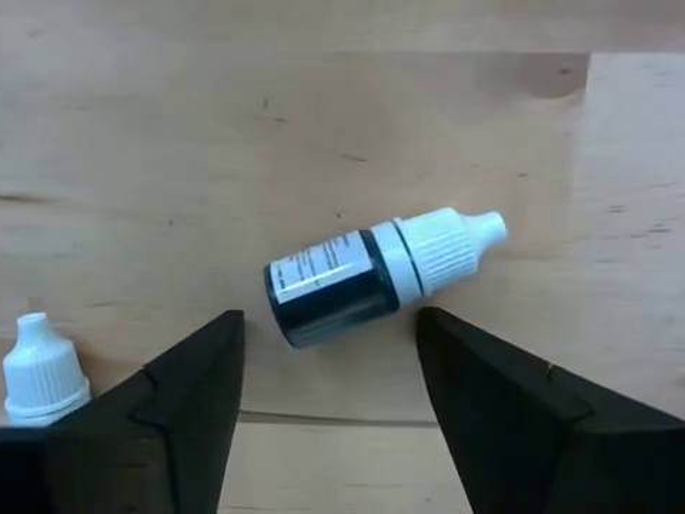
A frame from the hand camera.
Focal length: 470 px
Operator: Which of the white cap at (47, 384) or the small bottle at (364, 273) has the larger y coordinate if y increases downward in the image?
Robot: The white cap
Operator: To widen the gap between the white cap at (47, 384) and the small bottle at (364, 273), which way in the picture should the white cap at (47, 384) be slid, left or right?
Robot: Left
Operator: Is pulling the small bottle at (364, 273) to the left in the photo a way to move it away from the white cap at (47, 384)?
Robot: No
